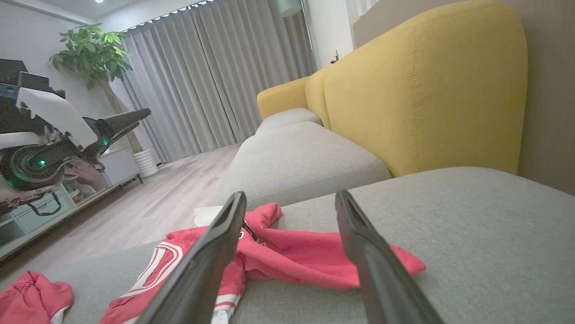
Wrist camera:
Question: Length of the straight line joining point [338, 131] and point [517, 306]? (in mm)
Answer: 1231 millimetres.

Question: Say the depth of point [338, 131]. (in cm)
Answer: 133.1 centimetres.

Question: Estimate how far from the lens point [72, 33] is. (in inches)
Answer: 94.0 inches.

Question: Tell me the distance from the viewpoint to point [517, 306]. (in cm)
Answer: 17.2 centimetres.

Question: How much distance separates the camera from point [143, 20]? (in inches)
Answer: 119.1 inches.

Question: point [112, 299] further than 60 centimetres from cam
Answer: No.

